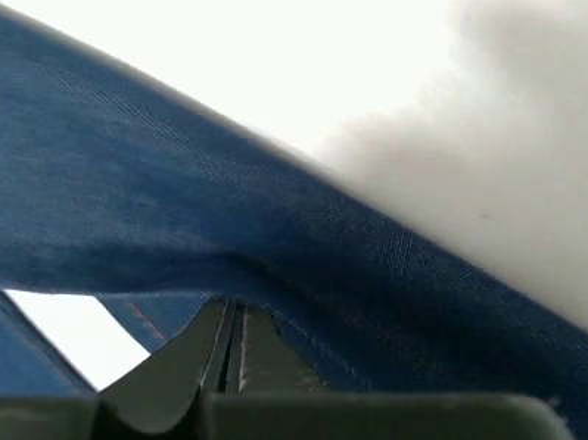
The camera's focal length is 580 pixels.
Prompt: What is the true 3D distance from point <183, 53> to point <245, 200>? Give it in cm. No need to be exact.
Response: 4 centimeters

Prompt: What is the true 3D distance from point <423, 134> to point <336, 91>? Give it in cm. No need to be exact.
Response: 2 centimeters

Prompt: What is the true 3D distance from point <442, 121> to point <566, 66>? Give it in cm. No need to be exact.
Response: 2 centimeters

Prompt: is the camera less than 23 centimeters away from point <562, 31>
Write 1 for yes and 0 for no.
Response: 1

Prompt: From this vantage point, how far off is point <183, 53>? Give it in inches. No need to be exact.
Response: 5 inches

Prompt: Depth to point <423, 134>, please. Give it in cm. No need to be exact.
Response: 12 centimeters

